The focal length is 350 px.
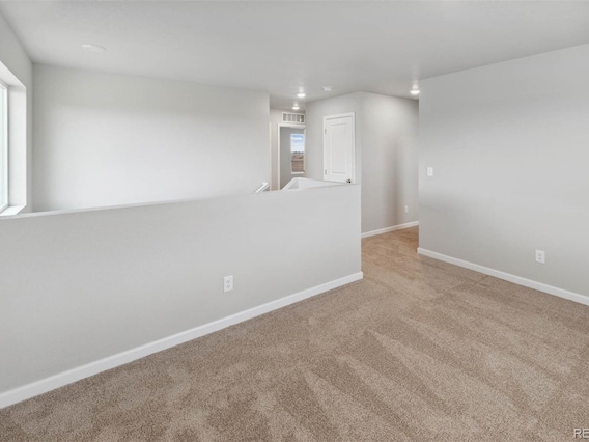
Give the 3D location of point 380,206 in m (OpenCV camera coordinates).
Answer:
(1.53, -0.25, 6.17)

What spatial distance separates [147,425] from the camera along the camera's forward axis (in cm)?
188

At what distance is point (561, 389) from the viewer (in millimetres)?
2061

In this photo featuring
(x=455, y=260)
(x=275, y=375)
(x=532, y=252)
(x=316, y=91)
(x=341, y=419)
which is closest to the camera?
(x=341, y=419)

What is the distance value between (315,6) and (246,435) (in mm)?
2627

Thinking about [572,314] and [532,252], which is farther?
[532,252]

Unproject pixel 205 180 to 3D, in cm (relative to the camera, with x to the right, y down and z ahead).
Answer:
(-131, -61, 528)

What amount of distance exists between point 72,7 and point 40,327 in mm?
2135

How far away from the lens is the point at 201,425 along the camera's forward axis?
1872mm

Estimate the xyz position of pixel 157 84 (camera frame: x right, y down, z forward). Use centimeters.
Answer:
(-180, -179, 471)

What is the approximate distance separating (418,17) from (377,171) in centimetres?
359

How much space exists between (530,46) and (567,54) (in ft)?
1.31

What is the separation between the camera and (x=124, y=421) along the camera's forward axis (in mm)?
1919

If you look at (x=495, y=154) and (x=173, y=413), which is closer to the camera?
(x=173, y=413)

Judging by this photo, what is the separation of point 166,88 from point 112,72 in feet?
2.19

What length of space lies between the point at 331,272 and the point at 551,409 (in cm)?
216

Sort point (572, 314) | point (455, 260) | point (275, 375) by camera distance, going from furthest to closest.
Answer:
point (455, 260), point (572, 314), point (275, 375)

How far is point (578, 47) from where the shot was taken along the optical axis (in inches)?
123

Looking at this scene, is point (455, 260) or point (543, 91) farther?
point (455, 260)

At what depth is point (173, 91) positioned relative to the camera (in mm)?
4836

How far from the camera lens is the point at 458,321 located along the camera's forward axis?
9.67 feet

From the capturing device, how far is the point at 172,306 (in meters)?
2.67

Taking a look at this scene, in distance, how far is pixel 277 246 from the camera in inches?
128
